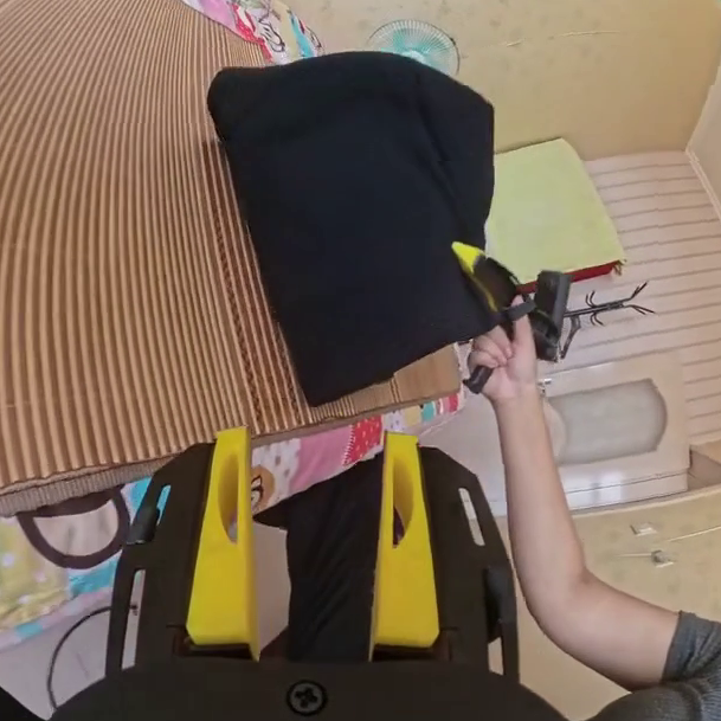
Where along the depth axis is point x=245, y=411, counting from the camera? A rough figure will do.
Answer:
It's roughly 10 in from the lens.
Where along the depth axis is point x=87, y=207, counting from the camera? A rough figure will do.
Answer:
It's roughly 7 in from the lens.
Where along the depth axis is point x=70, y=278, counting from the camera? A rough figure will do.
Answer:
It's roughly 6 in from the lens.
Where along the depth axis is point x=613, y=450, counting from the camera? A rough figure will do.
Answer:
It's roughly 80 in from the lens.
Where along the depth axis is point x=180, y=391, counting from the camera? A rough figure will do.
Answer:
It's roughly 8 in from the lens.
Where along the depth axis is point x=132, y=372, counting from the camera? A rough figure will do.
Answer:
It's roughly 7 in from the lens.
